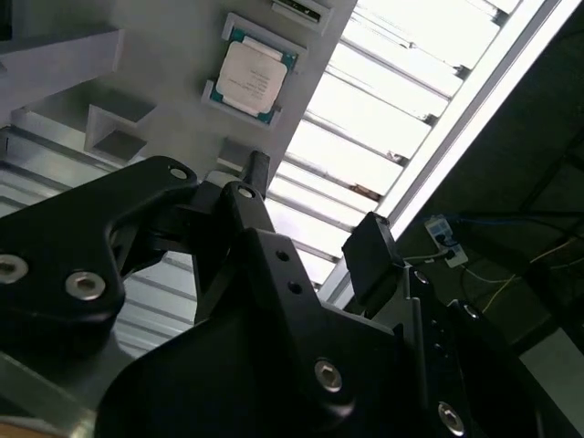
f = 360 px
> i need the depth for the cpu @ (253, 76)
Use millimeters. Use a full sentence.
Looking through the camera, the cpu @ (253, 76) is about 255 millimeters away.
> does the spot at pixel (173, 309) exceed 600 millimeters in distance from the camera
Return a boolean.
false
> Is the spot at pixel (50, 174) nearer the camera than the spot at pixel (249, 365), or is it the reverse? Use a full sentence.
Looking at the spot at pixel (50, 174) and the spot at pixel (249, 365), the camera sits closer to the spot at pixel (249, 365).
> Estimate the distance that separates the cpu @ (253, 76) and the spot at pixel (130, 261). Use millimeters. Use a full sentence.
The distance separating the cpu @ (253, 76) and the spot at pixel (130, 261) is roughly 196 millimeters.
